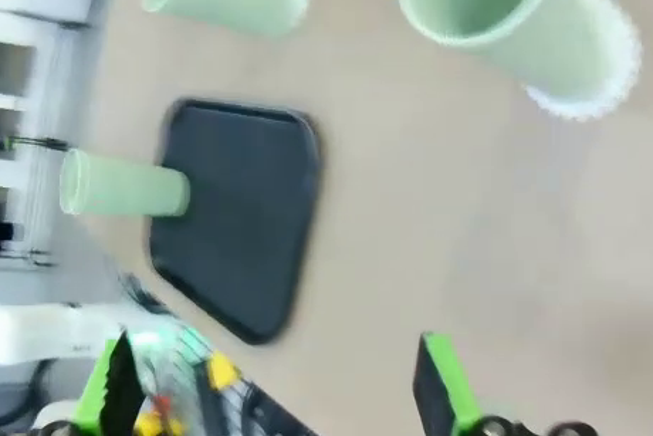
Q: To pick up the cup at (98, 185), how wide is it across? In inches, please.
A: Roughly 2.8 in.
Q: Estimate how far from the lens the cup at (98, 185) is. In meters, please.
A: Roughly 0.628 m.
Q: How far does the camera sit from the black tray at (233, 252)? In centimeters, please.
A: Roughly 62.2 cm.
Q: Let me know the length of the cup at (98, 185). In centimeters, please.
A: Roughly 18.2 cm.
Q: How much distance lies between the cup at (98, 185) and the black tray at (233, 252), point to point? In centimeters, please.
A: Roughly 19.1 cm.
